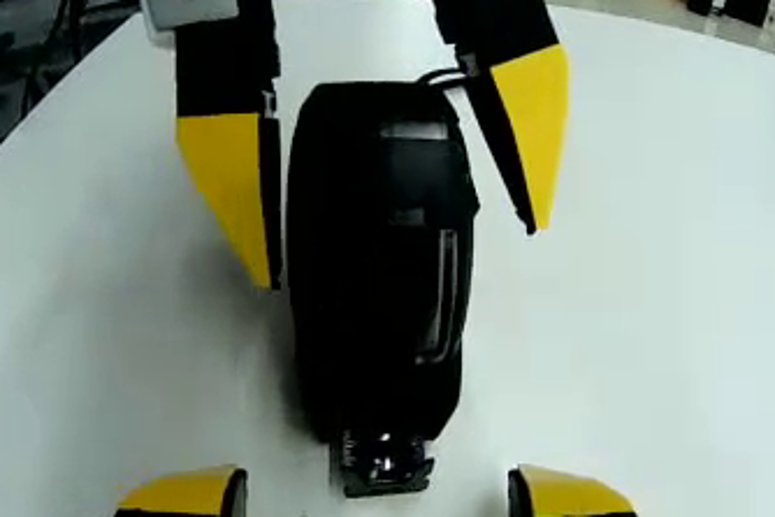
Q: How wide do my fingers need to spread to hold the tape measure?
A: I'd estimate 4.5 cm.
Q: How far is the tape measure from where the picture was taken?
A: The camera is 10.7 cm from the tape measure.
